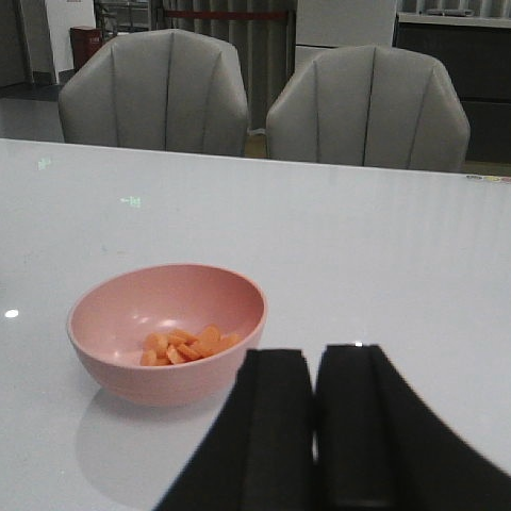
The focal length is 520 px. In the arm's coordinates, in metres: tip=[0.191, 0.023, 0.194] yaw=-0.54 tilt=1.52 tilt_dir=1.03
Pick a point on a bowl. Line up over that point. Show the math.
Bowl: pixel (142, 302)
Where the gripper would land: (315, 387)
Gap right in the image ≈ -0.131 m
Gap up in the image ≈ 0.267 m
Image right, in the arm's axes = (cos(yaw), sin(yaw)) = (cos(-0.54), sin(-0.54)) = (0.858, -0.514)
Image up, in the arm's axes = (-sin(yaw), cos(yaw)) = (0.514, 0.858)
Move = gap right × image right + gap up × image up = -0.131 × (0.858, -0.514) + 0.267 × (0.514, 0.858) = (0.025, 0.296) m
Goal = tip + move = (0.191, 0.023) + (0.025, 0.296) = (0.216, 0.319) m
Distance to move = √(0.025² + 0.296²) = 0.297 m
Already lined up (within 0.02 m)? 0.297 ≥ 0.02, so no
